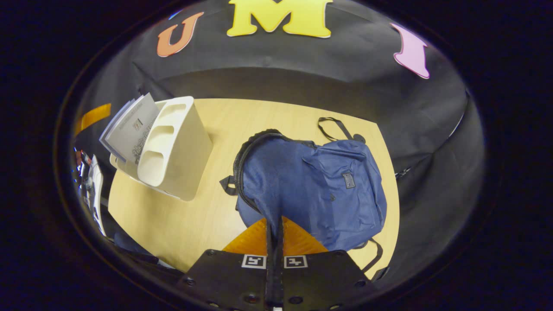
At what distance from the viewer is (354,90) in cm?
36.6

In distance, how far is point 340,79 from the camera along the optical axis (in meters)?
0.35

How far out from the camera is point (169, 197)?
0.990ft

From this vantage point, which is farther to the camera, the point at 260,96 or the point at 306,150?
the point at 260,96

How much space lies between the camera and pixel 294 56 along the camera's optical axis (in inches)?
12.43

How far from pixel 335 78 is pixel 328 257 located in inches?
19.18

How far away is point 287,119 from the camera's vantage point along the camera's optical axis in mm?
466

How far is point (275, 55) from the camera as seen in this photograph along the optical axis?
0.32 metres

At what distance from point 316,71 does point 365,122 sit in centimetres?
31.5

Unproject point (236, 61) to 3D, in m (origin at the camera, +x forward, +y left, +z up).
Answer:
(0.357, 0.144, 0.384)

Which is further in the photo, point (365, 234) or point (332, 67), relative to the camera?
point (332, 67)

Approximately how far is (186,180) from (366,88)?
606mm

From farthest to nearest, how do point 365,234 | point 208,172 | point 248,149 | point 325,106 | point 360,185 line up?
point 325,106 > point 208,172 > point 360,185 > point 365,234 > point 248,149

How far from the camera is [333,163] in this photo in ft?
1.09

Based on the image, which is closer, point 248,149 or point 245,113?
point 248,149

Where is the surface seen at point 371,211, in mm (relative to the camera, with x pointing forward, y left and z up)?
(255, -224, -142)

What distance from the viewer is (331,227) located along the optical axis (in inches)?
9.66

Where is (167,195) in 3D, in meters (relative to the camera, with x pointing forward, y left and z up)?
(0.304, 0.329, -0.122)

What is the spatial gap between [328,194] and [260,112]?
38.8 cm

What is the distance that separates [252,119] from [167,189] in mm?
364

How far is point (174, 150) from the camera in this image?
0.662 feet

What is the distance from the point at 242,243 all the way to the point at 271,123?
421 millimetres

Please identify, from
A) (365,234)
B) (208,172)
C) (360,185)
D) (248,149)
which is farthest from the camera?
(208,172)
